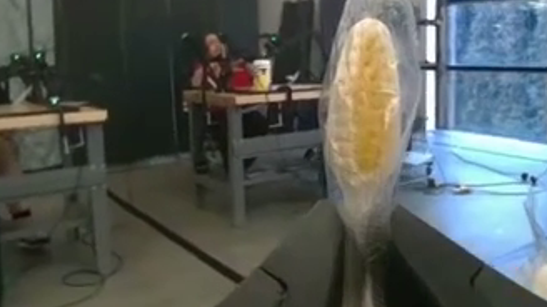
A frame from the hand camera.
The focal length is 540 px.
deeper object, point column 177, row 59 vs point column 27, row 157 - point column 177, row 59
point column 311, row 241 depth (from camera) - 0.3ft
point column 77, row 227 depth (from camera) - 10.7ft
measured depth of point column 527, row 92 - 15.9ft
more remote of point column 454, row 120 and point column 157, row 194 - point column 454, row 120
